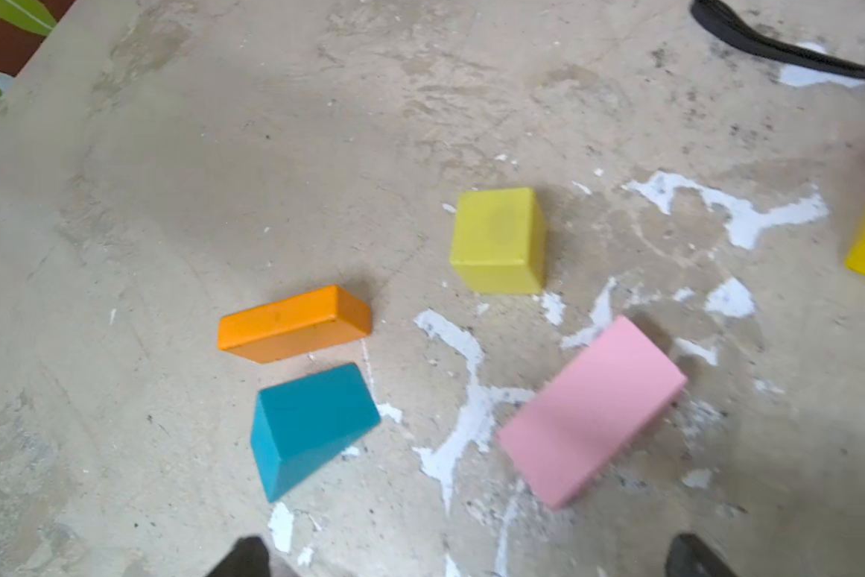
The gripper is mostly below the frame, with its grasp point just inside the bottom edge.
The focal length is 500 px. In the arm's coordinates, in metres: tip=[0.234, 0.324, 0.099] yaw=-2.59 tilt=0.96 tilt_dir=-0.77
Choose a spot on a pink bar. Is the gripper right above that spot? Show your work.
Pink bar: pixel (591, 411)
Spot straight below the gripper: (546, 552)
Gap right in the picture ≈ 0.021 m
Gap up in the picture ≈ 0.040 m
Picture right, in the arm's axes = (cos(yaw), sin(yaw)) = (cos(-2.59), sin(-2.59)) = (-0.852, -0.524)
Picture up, in the arm's axes = (-sin(yaw), cos(yaw)) = (0.524, -0.852)
Move = gap right · picture right + gap up · picture up = 0.021 · (-0.852, -0.524) + 0.040 · (0.524, -0.852) = (0.003, -0.045) m
Goal = tip + move = (0.234, 0.324) + (0.003, -0.045) = (0.237, 0.279) m
Length of the move = √(0.003² + (-0.045)²) = 0.045 m
Lined up (within 0.02 m)? 0.045 ≥ 0.02, so no
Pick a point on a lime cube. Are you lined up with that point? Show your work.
Lime cube: pixel (500, 238)
Spot straight below the gripper: (546, 552)
Gap right in the picture ≈ -0.003 m
Gap up in the picture ≈ 0.097 m
Picture right, in the arm's axes = (cos(yaw), sin(yaw)) = (cos(-2.59), sin(-2.59)) = (-0.852, -0.524)
Picture up, in the arm's axes = (-sin(yaw), cos(yaw)) = (0.524, -0.852)
Move = gap right · picture right + gap up · picture up = -0.003 · (-0.852, -0.524) + 0.097 · (0.524, -0.852) = (0.053, -0.081) m
Goal = tip + move = (0.234, 0.324) + (0.053, -0.081) = (0.287, 0.243) m
Length of the move = √(0.053² + (-0.081)²) = 0.097 m
Lined up (within 0.02 m)? 0.097 ≥ 0.02, so no
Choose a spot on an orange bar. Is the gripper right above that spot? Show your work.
Orange bar: pixel (295, 323)
Spot straight below the gripper: (546, 552)
Gap right in the picture ≈ -0.089 m
Gap up in the picture ≈ 0.078 m
Picture right, in the arm's axes = (cos(yaw), sin(yaw)) = (cos(-2.59), sin(-2.59)) = (-0.852, -0.524)
Picture up, in the arm's axes = (-sin(yaw), cos(yaw)) = (0.524, -0.852)
Move = gap right · picture right + gap up · picture up = -0.089 · (-0.852, -0.524) + 0.078 · (0.524, -0.852) = (0.117, -0.020) m
Goal = tip + move = (0.234, 0.324) + (0.117, -0.020) = (0.351, 0.304) m
Length of the move = √(0.117² + (-0.020)²) = 0.119 m
Lined up (within 0.02 m)? 0.119 ≥ 0.02, so no
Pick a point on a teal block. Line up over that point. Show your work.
Teal block: pixel (311, 428)
Spot straight below the gripper: (546, 552)
Gap right in the picture ≈ -0.084 m
Gap up in the picture ≈ 0.041 m
Picture right, in the arm's axes = (cos(yaw), sin(yaw)) = (cos(-2.59), sin(-2.59)) = (-0.852, -0.524)
Picture up, in the arm's axes = (-sin(yaw), cos(yaw)) = (0.524, -0.852)
Move = gap right · picture right + gap up · picture up = -0.084 · (-0.852, -0.524) + 0.041 · (0.524, -0.852) = (0.093, 0.009) m
Goal = tip + move = (0.234, 0.324) + (0.093, 0.009) = (0.327, 0.333) m
Length of the move = √(0.093² + 0.009²) = 0.093 m
Already lined up (within 0.02 m)? 0.093 ≥ 0.02, so no
